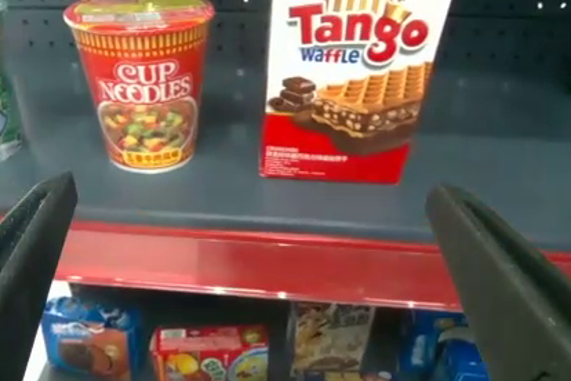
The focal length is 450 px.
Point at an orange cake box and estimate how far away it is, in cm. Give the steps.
Position in the image: (207, 358)
Opposite edges: (152, 360), (267, 357)
Size in pixels = sqrt((267 - 152)^2 + (360 - 357)^2) = 115 px
Actual size ≈ 15.1 cm
Distance = focal length * actual size / size in pixels = 450 * 15.1 / 115 = 59.1 cm
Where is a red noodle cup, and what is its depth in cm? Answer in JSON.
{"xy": [139, 31], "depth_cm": 25.3}
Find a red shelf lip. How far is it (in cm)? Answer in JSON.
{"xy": [275, 265], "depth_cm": 27.8}
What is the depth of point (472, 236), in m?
0.106
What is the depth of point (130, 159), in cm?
31.6
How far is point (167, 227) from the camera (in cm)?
28.2
